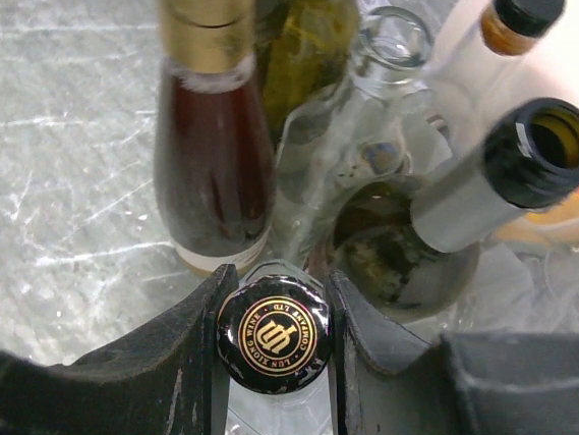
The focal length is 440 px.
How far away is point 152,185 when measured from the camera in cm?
40.2

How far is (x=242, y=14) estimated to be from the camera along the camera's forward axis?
130 millimetres

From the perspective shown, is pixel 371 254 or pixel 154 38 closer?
pixel 371 254

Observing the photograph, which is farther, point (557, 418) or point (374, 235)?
point (374, 235)

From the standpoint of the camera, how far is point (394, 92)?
0.576ft

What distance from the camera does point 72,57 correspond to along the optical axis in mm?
433

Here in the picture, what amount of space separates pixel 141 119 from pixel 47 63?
107 millimetres

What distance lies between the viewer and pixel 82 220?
1.260 ft

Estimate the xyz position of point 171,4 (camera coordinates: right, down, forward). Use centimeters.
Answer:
(-3.2, -5.8, 12.3)

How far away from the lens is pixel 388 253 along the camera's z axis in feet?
0.657

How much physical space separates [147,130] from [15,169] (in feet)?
0.382

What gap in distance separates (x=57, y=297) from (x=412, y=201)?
0.307 metres

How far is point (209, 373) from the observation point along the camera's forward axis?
9.9cm

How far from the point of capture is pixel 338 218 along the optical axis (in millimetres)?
235

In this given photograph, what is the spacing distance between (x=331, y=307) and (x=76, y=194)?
0.341 meters

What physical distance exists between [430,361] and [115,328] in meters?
0.364

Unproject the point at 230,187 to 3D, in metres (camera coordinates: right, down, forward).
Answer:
(-0.028, -0.014, 0.216)

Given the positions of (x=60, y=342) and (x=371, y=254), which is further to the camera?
(x=60, y=342)

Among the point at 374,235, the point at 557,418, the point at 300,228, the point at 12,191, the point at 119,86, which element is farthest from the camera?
the point at 119,86

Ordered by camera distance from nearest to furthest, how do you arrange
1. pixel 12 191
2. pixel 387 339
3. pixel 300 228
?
pixel 387 339, pixel 300 228, pixel 12 191

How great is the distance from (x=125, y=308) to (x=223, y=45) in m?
0.286

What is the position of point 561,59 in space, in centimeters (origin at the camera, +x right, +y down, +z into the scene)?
(16.0, -9.3, 25.4)

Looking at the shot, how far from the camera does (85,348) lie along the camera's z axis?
0.352 metres
